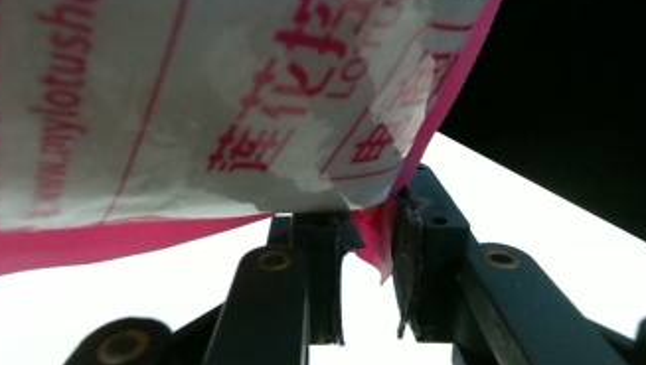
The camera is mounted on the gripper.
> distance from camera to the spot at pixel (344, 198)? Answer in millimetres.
Around 79 mm.
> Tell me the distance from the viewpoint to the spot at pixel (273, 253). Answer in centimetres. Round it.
Around 7 cm.
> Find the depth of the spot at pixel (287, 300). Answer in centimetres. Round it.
Around 6 cm.
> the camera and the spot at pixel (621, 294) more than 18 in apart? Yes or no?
No.
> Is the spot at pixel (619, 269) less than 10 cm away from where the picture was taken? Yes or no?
No.
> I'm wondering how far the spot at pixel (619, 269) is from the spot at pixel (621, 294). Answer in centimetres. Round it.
Around 2 cm.
